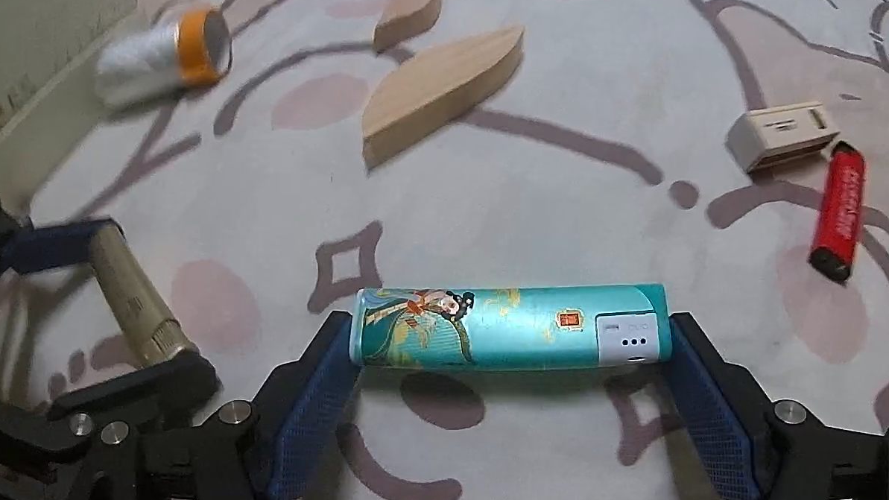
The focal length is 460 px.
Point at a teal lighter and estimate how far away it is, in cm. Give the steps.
Location: (530, 328)
Endpoints: (509, 288), (511, 369)
Span in the image = √((511 - 509)² + (369 - 288)²) = 81 px
Physical span ≈ 2.0 cm
Depth = focal length × physical span / span in the image = 460 × 2.0 / 81 = 11.4 cm
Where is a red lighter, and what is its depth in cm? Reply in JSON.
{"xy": [841, 211], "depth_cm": 14.8}
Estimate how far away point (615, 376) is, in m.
0.118
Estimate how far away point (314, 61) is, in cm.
21.8
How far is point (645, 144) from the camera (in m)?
0.178
